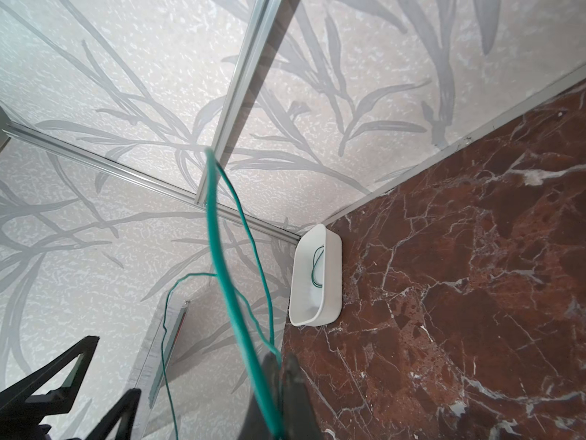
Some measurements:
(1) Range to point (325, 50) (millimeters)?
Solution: I'd say 393 millimeters.
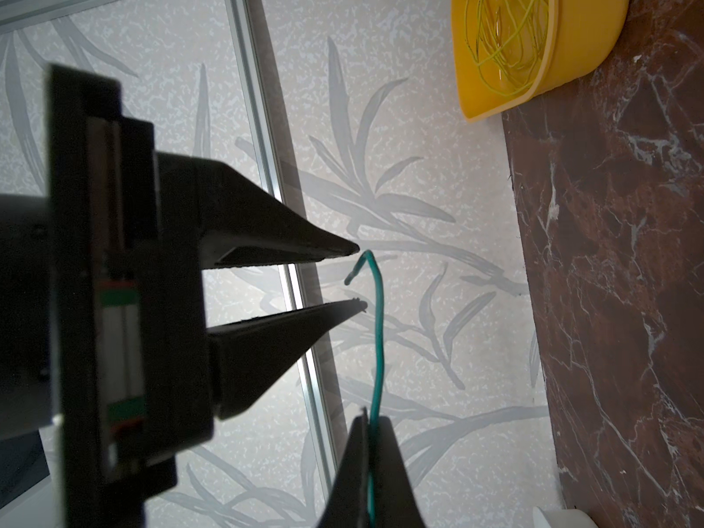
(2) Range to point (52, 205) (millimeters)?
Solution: I'd say 66 millimeters.
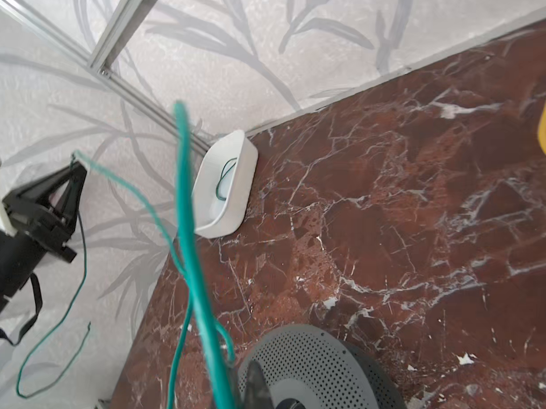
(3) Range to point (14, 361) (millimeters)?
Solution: I'd say 616 millimeters.
